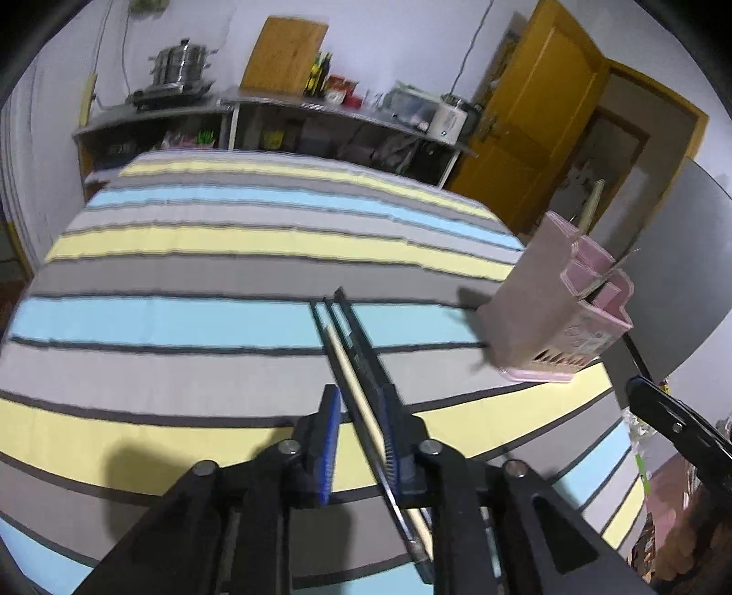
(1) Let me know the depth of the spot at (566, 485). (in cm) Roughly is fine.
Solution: Close to 18 centimeters.
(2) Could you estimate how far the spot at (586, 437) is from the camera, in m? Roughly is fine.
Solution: I'd estimate 0.23 meters.
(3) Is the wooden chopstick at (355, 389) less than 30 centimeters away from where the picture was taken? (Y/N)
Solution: Y
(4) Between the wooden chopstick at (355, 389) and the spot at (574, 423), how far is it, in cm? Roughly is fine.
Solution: Straight line: 26 centimeters.
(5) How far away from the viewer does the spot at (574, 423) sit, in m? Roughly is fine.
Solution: Depth: 0.24 meters.
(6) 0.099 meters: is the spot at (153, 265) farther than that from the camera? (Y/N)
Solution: Y
